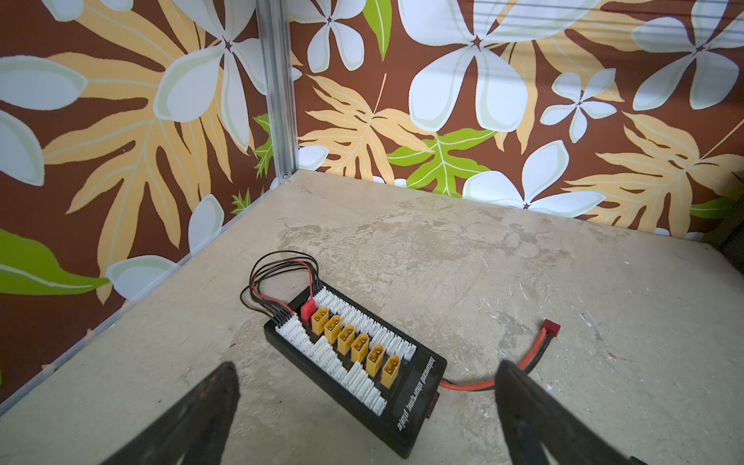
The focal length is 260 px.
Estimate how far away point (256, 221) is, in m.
0.364
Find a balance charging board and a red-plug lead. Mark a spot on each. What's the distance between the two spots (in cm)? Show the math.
Balance charging board: pixel (353, 353), depth ≈ 20.0 cm
Red-plug lead: pixel (549, 327), depth ≈ 24.8 cm
Offset across the image ≈ 18.3 cm
Depth offset = 24.8 - 20.0 = 4.8 cm
Total distance = √(offset across the image² + depth offset²) = √(18.3² + 4.8²) = 18.9 cm
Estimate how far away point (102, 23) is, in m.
0.224
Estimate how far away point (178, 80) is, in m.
0.302
